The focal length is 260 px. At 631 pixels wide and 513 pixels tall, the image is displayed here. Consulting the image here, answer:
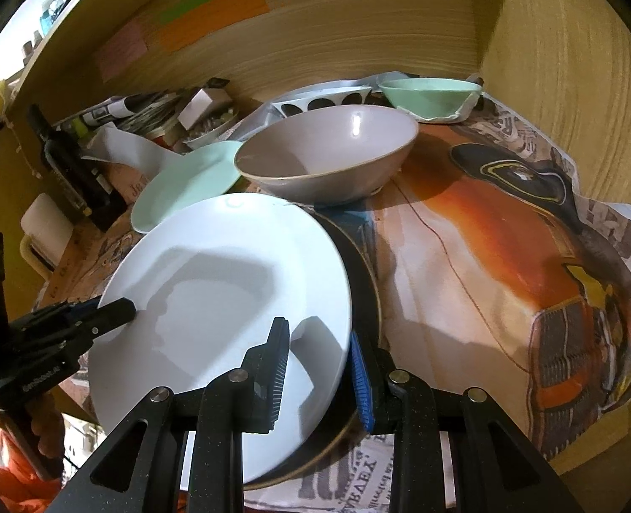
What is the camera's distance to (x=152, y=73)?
0.329m

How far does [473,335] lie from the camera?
0.386 ft

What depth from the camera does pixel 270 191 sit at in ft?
0.593

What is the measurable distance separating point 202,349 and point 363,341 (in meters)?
0.105

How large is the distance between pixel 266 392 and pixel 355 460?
0.068 metres

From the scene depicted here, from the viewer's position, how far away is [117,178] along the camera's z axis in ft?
1.072

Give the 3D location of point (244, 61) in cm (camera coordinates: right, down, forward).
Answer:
(-11.8, -32.4, 33.2)

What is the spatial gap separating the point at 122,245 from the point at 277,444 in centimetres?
32.0

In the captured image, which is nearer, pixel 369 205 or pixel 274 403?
pixel 274 403

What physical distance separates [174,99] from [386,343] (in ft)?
1.520

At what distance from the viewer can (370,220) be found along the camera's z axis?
0.194 m

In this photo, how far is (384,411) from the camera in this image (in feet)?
0.219

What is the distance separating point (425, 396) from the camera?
0.066 m

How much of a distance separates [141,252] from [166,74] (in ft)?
1.287

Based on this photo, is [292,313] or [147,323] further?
[147,323]

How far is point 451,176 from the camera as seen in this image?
205 mm

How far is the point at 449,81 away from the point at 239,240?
385 mm

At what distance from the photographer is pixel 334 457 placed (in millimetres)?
98

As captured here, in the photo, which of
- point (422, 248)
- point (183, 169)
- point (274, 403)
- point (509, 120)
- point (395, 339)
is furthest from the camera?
point (183, 169)

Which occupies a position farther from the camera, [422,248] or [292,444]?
[422,248]

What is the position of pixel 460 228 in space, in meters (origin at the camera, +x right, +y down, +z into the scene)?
(0.099, -0.020, 0.159)

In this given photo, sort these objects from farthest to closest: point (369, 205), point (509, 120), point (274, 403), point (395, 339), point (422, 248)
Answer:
point (509, 120) > point (369, 205) > point (422, 248) > point (395, 339) > point (274, 403)

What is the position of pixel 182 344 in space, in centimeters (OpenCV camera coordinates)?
(-8.9, 5.8, 15.1)
